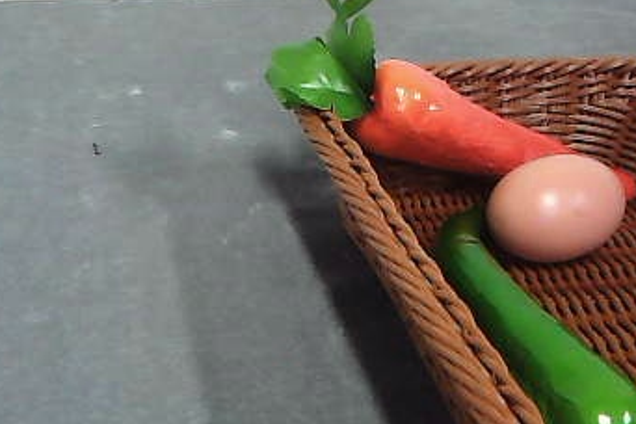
Going by the picture, should the green pepper at (597, 413) be shifted right or left to make it less off-centre?

left

If you pan a magnifier upward starting at the photo's bottom edge, which of the green pepper at (597, 413) or the pinkish egg-like ball at (556, 209) does it pass over first?

the green pepper

